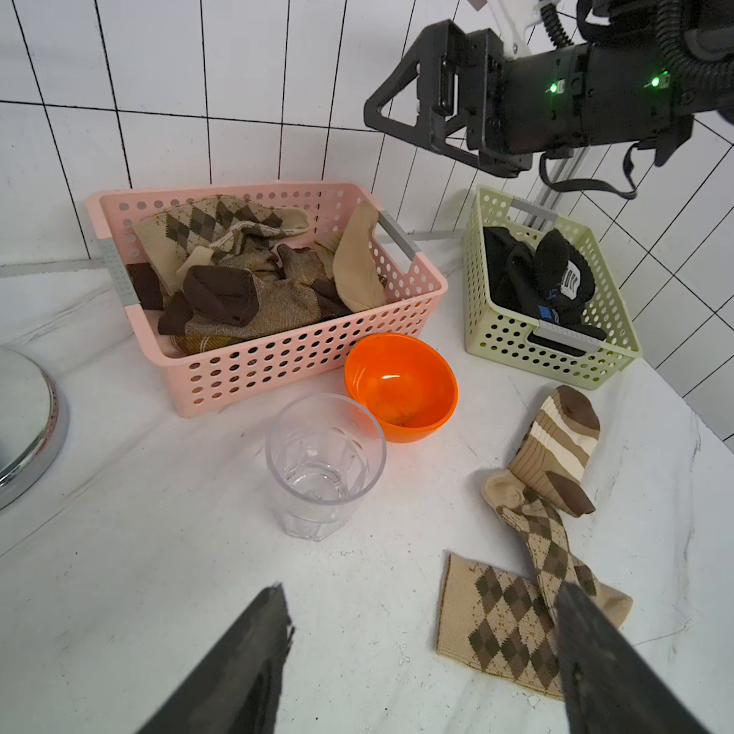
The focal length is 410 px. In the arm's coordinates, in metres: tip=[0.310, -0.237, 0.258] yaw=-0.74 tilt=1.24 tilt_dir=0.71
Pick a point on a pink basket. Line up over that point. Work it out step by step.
Pink basket: pixel (295, 374)
Where the gripper would land: (288, 712)
Offset right in the picture: about -0.040 m
Offset up in the picture: about 0.244 m
Picture right, in the arm's axes = (cos(yaw), sin(yaw)) = (cos(-0.74), sin(-0.74)) = (0.738, -0.674)
Picture up, in the arm's axes = (-sin(yaw), cos(yaw)) = (0.674, 0.738)
Move = offset right * picture right + offset up * picture up = -0.040 * (0.738, -0.674) + 0.244 * (0.674, 0.738) = (0.135, 0.207) m
New position = tip + move = (0.310, -0.237) + (0.135, 0.207) = (0.445, -0.030) m
Length of the move = sqrt(0.135^2 + 0.207^2) = 0.247 m
Lined up already (within 0.02 m)? 0.247 >= 0.02, so no
